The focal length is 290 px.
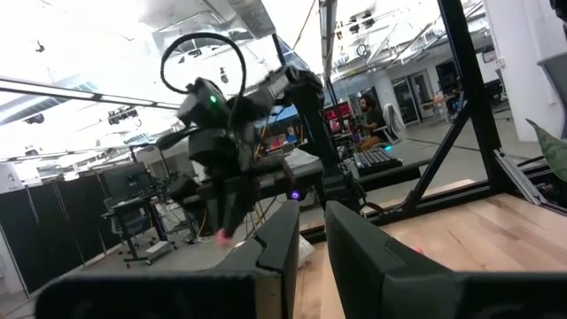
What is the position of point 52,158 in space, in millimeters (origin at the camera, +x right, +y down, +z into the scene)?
(-3708, -65, 4508)

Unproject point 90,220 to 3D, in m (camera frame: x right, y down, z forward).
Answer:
(-2.931, 0.869, 4.266)

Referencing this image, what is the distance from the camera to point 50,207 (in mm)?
3950

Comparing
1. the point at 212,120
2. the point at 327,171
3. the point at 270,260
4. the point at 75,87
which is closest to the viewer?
the point at 270,260

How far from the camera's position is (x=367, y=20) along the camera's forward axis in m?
4.492

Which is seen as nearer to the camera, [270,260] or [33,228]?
[270,260]

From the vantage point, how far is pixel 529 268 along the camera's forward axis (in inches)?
16.19

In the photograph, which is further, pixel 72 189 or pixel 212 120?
pixel 72 189

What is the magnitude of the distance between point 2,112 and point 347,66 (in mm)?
5052

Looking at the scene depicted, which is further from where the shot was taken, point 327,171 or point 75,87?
point 75,87

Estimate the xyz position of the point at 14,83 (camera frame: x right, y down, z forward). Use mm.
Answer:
(-3034, -878, 3177)

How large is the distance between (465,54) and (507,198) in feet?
1.114

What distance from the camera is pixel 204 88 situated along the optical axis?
15.55 inches

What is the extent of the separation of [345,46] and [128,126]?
3837 mm

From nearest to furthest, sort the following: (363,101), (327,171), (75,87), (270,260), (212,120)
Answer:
(270,260)
(212,120)
(327,171)
(75,87)
(363,101)

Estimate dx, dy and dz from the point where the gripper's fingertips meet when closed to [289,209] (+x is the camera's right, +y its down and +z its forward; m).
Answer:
(-0.009, -0.004, -0.015)

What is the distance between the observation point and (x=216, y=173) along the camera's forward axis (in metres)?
0.385

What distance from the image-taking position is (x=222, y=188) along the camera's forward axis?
0.383m

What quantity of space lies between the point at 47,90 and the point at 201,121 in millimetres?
4254

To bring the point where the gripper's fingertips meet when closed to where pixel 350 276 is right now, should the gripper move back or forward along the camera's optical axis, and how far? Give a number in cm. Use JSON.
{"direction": "back", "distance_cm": 3.3}

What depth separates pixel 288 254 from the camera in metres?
0.067

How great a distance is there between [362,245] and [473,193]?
771 millimetres

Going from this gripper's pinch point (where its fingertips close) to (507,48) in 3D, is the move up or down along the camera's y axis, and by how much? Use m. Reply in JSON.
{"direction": "up", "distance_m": 1.287}

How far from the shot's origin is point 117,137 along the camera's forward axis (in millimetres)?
4848

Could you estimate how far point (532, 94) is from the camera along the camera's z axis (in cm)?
306.4

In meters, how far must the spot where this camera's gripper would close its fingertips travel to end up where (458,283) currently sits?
0.074

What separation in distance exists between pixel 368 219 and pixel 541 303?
751mm
